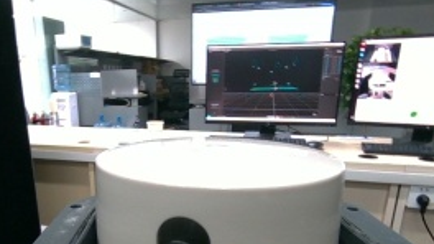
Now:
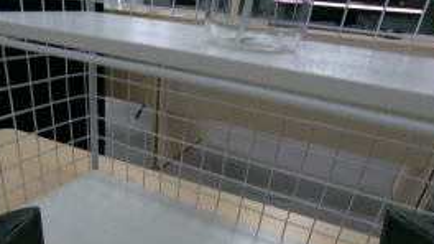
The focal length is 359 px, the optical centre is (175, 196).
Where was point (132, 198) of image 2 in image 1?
out of view
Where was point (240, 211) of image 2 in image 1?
out of view
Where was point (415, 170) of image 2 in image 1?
out of view
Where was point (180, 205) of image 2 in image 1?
out of view
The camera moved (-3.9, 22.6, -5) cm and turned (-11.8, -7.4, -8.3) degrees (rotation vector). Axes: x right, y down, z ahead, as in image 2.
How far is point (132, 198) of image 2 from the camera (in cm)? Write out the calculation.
Match in image 1: out of view, so can't triangulate
Depth by eye ≈ 42.4 cm
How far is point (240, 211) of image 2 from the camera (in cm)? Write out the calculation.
Match in image 1: out of view, so can't triangulate
Depth by eye ≈ 42.6 cm
